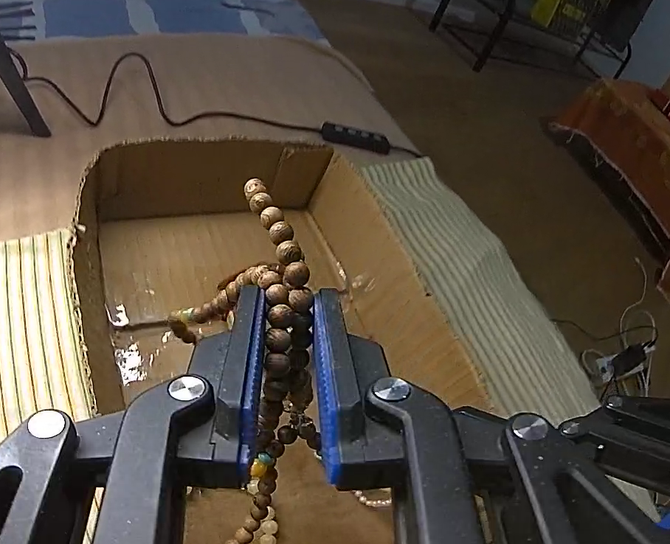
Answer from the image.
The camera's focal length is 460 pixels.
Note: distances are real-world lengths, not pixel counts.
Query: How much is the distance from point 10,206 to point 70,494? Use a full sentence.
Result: distance from point 10,206 to point 70,494 is roughly 10.7 in
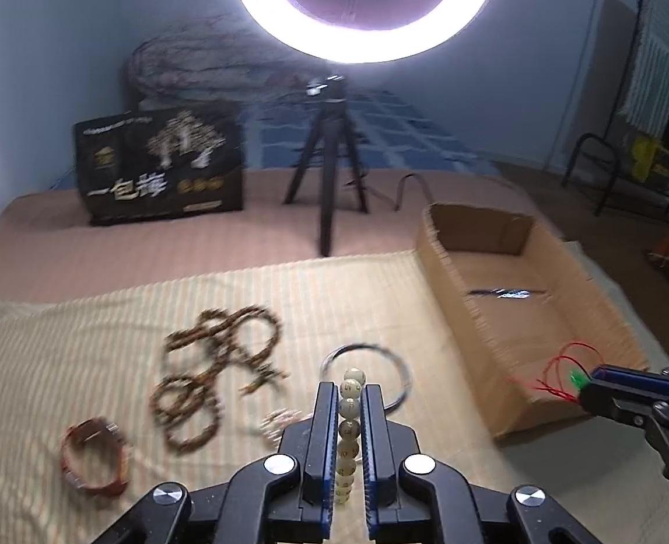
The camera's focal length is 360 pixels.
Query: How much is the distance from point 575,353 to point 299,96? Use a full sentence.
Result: distance from point 575,353 to point 299,96 is roughly 42.3 in
